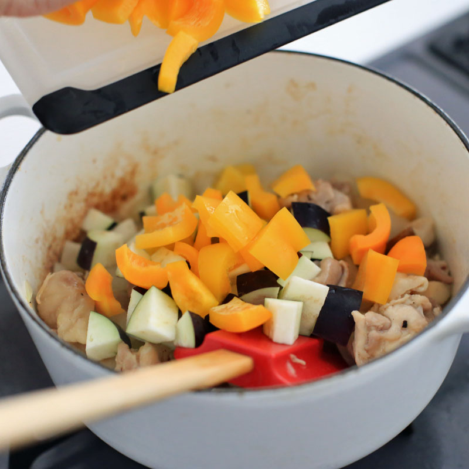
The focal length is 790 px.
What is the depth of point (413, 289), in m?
0.358
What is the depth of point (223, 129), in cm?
43.0
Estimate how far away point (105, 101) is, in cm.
31.8
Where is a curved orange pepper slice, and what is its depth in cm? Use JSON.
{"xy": [374, 235], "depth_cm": 38.2}
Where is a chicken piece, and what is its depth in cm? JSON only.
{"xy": [390, 326], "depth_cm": 33.6}
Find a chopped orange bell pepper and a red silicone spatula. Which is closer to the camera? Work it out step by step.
Chopped orange bell pepper: at (279, 244), depth: about 35.4 cm
Red silicone spatula: at (271, 358), depth: about 30.9 cm
Comparison: 30.9 < 35.4
Closer to the camera: red silicone spatula
